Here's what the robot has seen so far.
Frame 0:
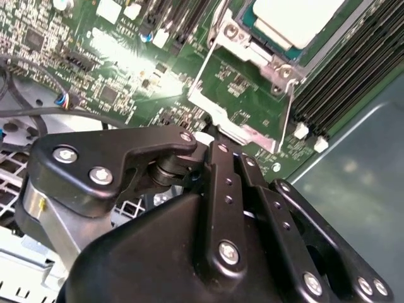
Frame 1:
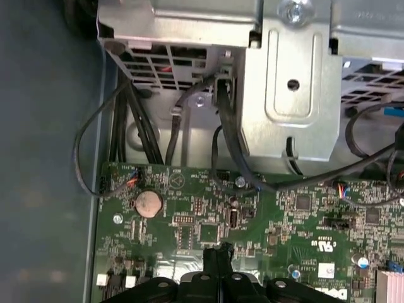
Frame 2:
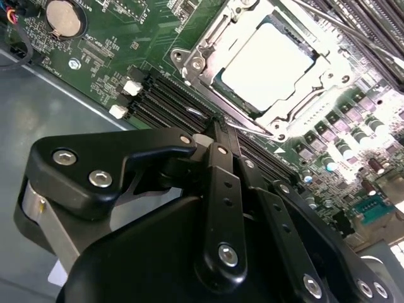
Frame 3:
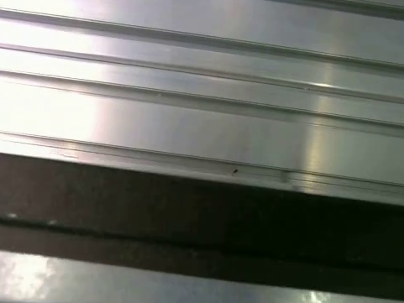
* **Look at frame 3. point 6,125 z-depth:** 0.214 m.
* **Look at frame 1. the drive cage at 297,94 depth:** 0.120 m.
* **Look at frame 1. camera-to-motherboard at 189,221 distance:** 0.199 m.
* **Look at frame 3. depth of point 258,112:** 0.223 m.
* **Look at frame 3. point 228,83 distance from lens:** 0.222 m.
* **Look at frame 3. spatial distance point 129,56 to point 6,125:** 0.092 m.
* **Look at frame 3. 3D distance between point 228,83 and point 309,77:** 0.053 m.
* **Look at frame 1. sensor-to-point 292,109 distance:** 0.120 m.
